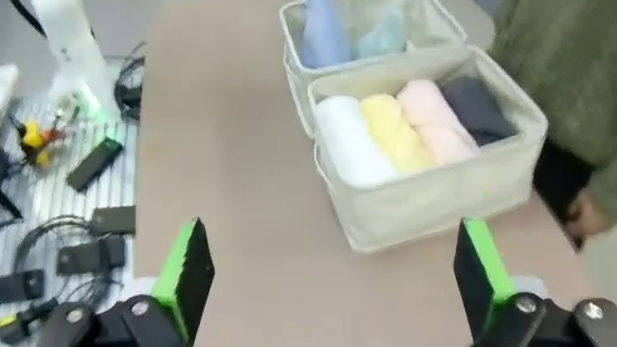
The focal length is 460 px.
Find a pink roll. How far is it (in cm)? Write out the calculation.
Position in the image: (425, 107)
Opposite edges: (419, 134), (453, 111)
Apparent size = sqrt((453 - 419)^2 + (134 - 111)^2) = 41 px
Real size: about 6.2 cm
Depth = focal length * real size / apparent size = 460 * 6.2 / 41 = 69.6 cm
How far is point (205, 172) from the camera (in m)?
0.72
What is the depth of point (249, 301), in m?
0.55
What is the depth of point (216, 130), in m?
0.79
